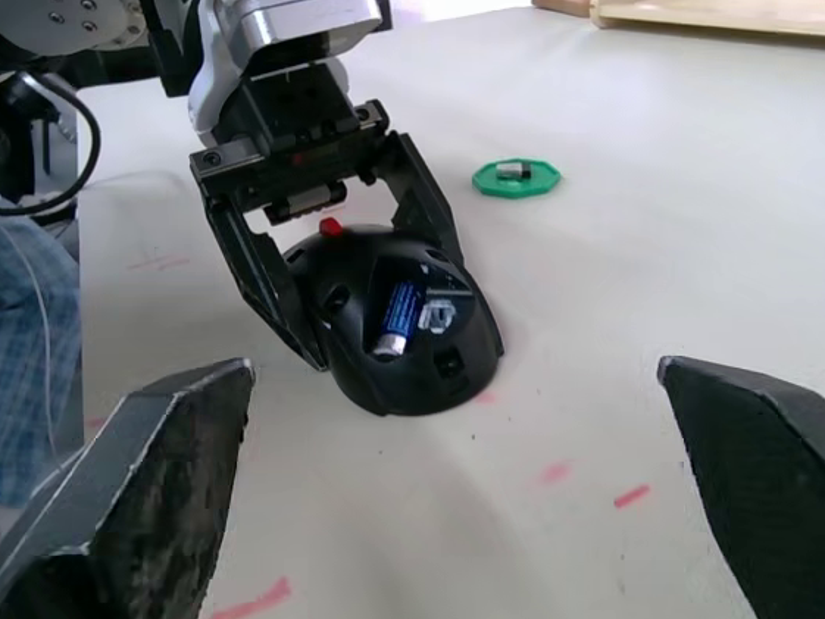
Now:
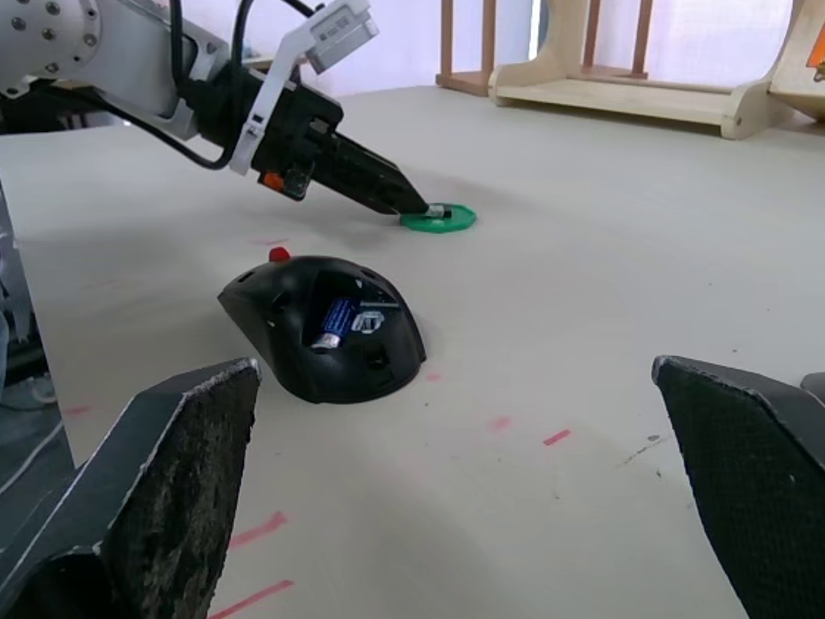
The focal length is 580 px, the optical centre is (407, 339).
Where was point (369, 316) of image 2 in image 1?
[438, 306]
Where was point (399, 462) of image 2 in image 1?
[466, 500]
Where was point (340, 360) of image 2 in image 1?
[407, 367]
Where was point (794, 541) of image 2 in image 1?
on the gripper
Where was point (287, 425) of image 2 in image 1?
[342, 442]
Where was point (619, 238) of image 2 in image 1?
[747, 200]
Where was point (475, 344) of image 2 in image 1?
[564, 342]
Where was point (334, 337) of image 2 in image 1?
[399, 339]
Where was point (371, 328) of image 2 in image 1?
[441, 325]
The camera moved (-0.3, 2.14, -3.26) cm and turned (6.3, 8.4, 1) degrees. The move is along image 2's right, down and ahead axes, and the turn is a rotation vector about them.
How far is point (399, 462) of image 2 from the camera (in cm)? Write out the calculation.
In image 1: (466, 500)
Lens distortion: small
Without the rotation = (466, 500) rotated by (-6.3, -8.4, -1) degrees = (385, 570)
Shift in y = 570 - 462 = 108 px
Pixels from centre = 570 - 339 = 231 px
Depth = (focal length * move down - pixels from centre * move ahead) / shift = (580 * 2.14 - 231 * (-3.26)) / 108 = (1241.2 - (-753.06)) / 108 = 1994.26 / 108 = 18.5 cm
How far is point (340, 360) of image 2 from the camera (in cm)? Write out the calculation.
In image 1: (407, 367)
Lens distortion: small
Without the rotation = (407, 367) rotated by (-6.3, -8.4, -1) degrees = (322, 433)
Shift in y = 433 - 360 = 73 px
Pixels from centre = 433 - 339 = 94 px
Depth = (focal length * move down - pixels from centre * move ahead) / shift = (580 * 2.14 - 94 * (-3.26)) / 73 = (1241.2 - (-306.44)) / 73 = 1547.64 / 73 = 21.2 cm
